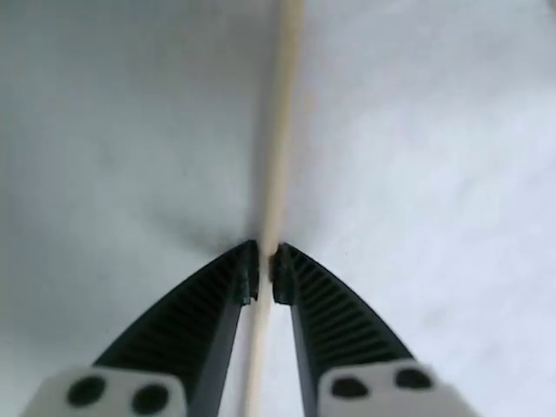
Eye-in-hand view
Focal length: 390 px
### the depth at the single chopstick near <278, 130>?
I'd estimate 10.5 cm.

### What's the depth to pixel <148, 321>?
About 9.3 cm.

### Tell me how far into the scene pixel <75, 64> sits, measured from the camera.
Close to 10.0 cm.

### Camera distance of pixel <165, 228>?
Somewhere near 11.7 cm.

